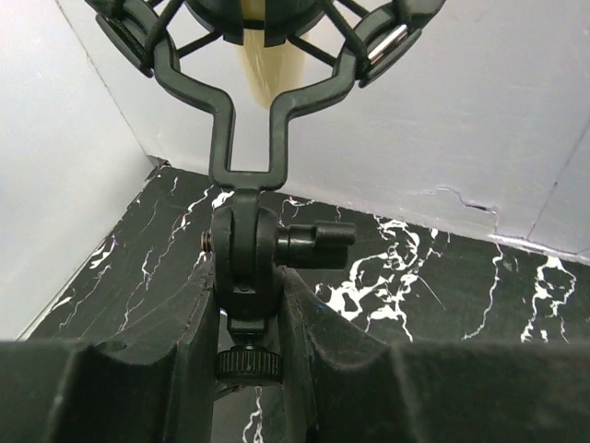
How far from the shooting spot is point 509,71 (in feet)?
0.778

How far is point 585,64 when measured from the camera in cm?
22.1

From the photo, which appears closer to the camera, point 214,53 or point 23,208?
point 214,53

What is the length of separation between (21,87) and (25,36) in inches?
1.64

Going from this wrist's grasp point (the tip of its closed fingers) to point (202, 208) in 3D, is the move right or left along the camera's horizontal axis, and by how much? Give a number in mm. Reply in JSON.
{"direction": "left", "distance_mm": 76}

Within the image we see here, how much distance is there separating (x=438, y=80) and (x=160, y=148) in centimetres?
30.6

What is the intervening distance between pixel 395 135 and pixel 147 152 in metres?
0.296

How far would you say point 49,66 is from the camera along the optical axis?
0.336 metres

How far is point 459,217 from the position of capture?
333 mm

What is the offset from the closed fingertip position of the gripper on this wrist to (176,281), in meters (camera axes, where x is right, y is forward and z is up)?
(-0.088, 0.196, -0.034)

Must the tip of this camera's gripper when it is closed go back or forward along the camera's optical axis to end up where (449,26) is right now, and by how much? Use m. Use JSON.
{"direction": "forward", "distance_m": 0.083}

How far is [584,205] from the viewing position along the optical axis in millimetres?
283

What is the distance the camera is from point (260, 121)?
353 millimetres

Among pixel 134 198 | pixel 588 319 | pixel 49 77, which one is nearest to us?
pixel 588 319

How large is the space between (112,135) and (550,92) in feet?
1.266

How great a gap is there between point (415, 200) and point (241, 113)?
16.7cm

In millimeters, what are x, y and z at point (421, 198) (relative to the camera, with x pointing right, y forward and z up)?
(102, 337, 18)

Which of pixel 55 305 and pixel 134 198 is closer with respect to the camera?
pixel 55 305

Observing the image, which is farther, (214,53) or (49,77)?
(49,77)

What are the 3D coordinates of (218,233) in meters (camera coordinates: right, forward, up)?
(-0.019, 0.098, -0.003)

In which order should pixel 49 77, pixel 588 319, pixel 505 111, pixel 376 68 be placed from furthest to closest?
pixel 49 77 → pixel 588 319 → pixel 505 111 → pixel 376 68

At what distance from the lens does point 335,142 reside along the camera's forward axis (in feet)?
1.080

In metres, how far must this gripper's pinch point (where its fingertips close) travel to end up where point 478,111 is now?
0.196

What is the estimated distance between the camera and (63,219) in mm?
382

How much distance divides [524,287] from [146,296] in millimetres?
299

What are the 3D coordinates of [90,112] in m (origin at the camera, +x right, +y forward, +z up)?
(-0.207, 0.384, 0.111)

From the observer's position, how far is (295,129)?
336mm
